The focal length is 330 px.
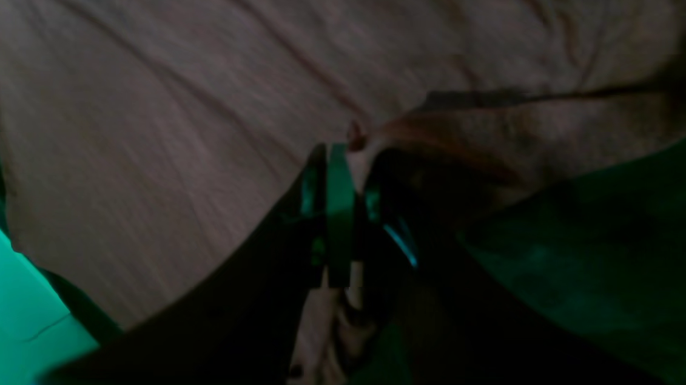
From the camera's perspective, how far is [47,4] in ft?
0.740

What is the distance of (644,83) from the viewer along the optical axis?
9.7 cm

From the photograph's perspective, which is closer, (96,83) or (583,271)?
(583,271)

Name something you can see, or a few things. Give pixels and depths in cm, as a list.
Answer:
- shirt (203,129): 20.5 cm

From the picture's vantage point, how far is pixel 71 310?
2.149 ft

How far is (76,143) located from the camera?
0.301m

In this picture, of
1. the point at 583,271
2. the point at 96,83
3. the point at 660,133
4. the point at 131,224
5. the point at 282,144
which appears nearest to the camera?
the point at 660,133

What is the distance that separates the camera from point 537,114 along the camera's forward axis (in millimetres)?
108

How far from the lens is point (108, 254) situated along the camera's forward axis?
1.298 feet

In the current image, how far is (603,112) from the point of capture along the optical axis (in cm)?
10.0

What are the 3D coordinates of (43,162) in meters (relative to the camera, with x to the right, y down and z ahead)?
(-0.322, -0.032, 0.361)

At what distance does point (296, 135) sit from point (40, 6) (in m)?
0.219

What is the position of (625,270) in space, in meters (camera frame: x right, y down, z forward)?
(0.102, 0.028, 0.117)

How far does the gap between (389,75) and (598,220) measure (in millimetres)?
92

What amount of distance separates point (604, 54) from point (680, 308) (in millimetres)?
96

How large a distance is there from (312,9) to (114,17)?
141 mm

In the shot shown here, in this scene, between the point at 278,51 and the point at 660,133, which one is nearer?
the point at 660,133

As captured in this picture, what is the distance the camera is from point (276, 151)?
18.4 cm
